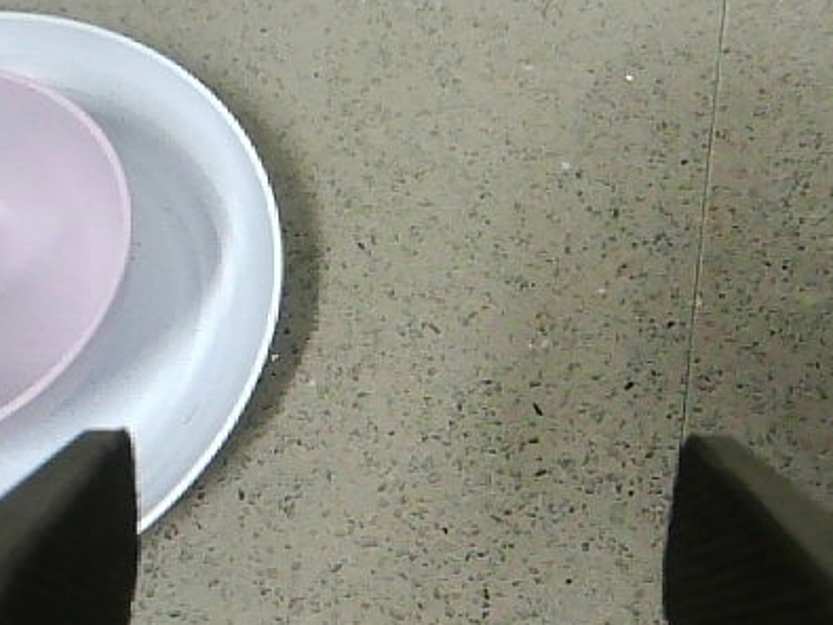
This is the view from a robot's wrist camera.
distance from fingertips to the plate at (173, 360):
9.2 in
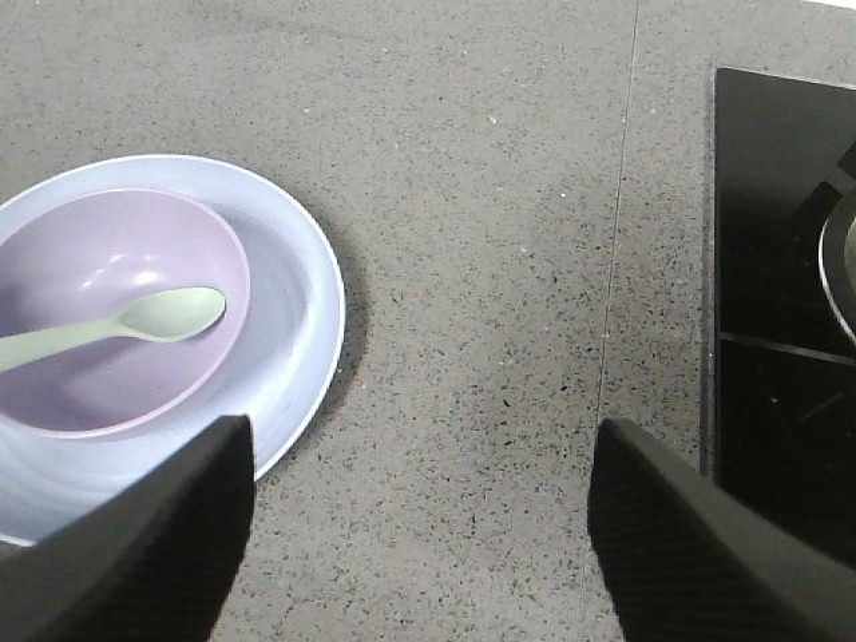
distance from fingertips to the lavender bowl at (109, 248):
12.0 in
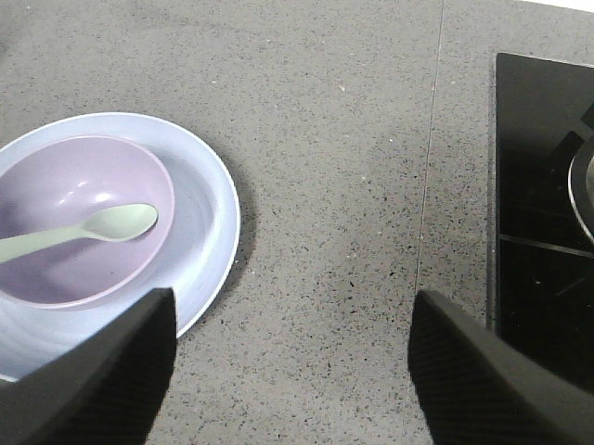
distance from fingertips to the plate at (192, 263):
9.3 in
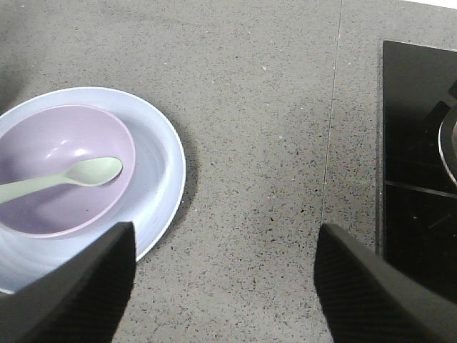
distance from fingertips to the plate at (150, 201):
9.4 in
